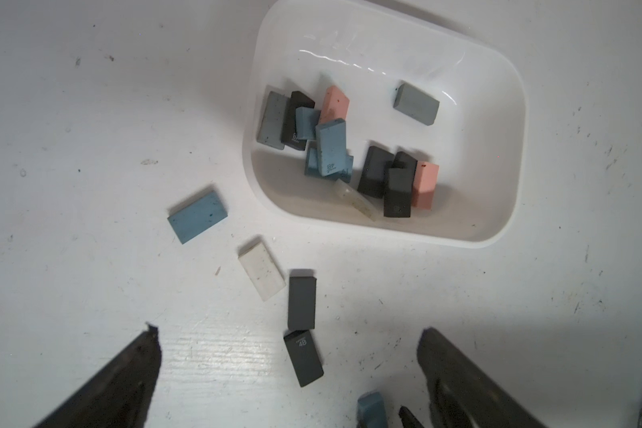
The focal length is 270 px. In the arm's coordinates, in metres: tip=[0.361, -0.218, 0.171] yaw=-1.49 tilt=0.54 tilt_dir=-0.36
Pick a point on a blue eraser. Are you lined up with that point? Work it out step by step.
Blue eraser: pixel (197, 216)
Going straight down, the gripper lands at: (244, 253)
Error right in the image ~ -0.040 m
Error up in the image ~ 0.031 m
Image right, in the arm's axes = (cos(yaw), sin(yaw)) = (cos(-1.49), sin(-1.49)) = (0.081, -0.997)
Image up, in the arm's axes = (-sin(yaw), cos(yaw)) = (0.997, 0.081)
Move = error right * image right + error up * image up = -0.040 * (0.081, -0.997) + 0.031 * (0.997, 0.081) = (0.028, 0.042) m
New position = tip + move = (0.361, -0.218) + (0.028, 0.042) = (0.389, -0.176) m
Distance to move = sqrt(0.028**2 + 0.042**2) = 0.050 m
Lined up (within 0.02 m)? 0.050 >= 0.02, so no
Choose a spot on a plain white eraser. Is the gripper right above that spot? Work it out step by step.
Plain white eraser: pixel (256, 260)
Going straight down, the gripper lands at: (244, 253)
Error right in the image ~ 0.011 m
Error up in the image ~ -0.006 m
Image right, in the arm's axes = (cos(yaw), sin(yaw)) = (cos(-1.49), sin(-1.49)) = (0.081, -0.997)
Image up, in the arm's axes = (-sin(yaw), cos(yaw)) = (0.997, 0.081)
Move = error right * image right + error up * image up = 0.011 * (0.081, -0.997) + (-0.006) * (0.997, 0.081) = (-0.005, -0.011) m
New position = tip + move = (0.361, -0.218) + (-0.005, -0.011) = (0.356, -0.229) m
Distance to move = sqrt((-0.005)**2 + (-0.011)**2) = 0.012 m
Lined up (within 0.02 m)? 0.012 < 0.02, so yes
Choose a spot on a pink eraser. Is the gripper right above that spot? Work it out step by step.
Pink eraser: pixel (425, 181)
Going straight down, the gripper lands at: (244, 253)
Error right in the image ~ 0.177 m
Error up in the image ~ 0.061 m
Image right, in the arm's axes = (cos(yaw), sin(yaw)) = (cos(-1.49), sin(-1.49)) = (0.081, -0.997)
Image up, in the arm's axes = (-sin(yaw), cos(yaw)) = (0.997, 0.081)
Move = error right * image right + error up * image up = 0.177 * (0.081, -0.997) + 0.061 * (0.997, 0.081) = (0.075, -0.172) m
New position = tip + move = (0.361, -0.218) + (0.075, -0.172) = (0.436, -0.390) m
Distance to move = sqrt(0.075**2 + (-0.172)**2) = 0.188 m
Lined up (within 0.02 m)? 0.188 >= 0.02, so no
